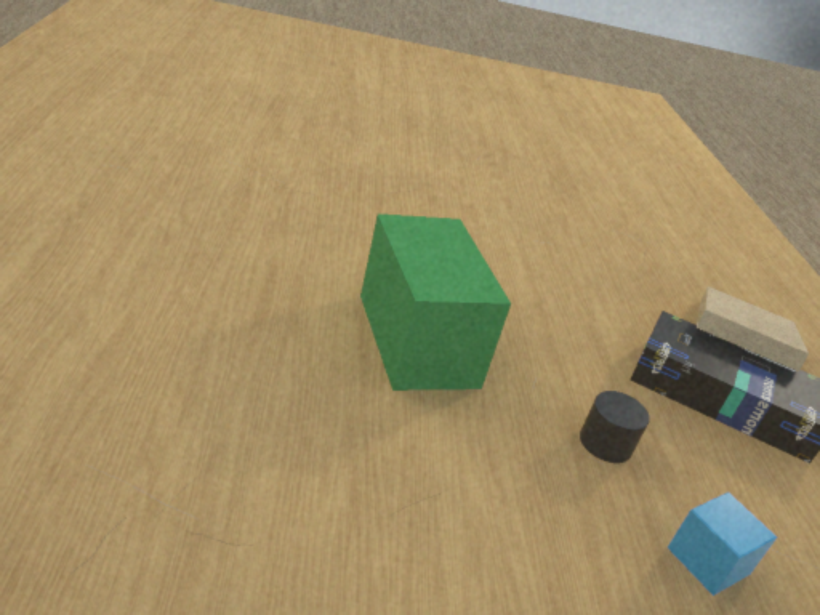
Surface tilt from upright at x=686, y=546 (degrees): 0
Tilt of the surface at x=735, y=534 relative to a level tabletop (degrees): 0
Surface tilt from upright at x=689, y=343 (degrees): 90
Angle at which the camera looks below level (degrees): 33
